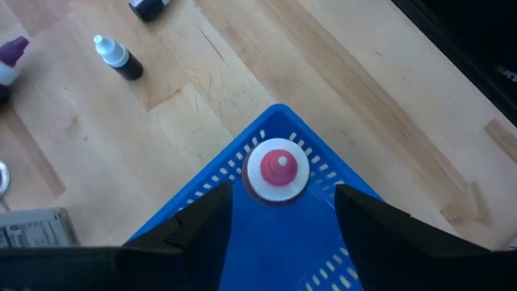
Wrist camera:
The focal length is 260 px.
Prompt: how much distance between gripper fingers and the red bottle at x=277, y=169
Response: Around 1.2 cm, I'd say.

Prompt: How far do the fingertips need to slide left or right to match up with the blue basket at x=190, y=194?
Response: Close to 5.1 cm to the left.

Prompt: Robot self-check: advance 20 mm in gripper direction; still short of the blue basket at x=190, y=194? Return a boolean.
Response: True

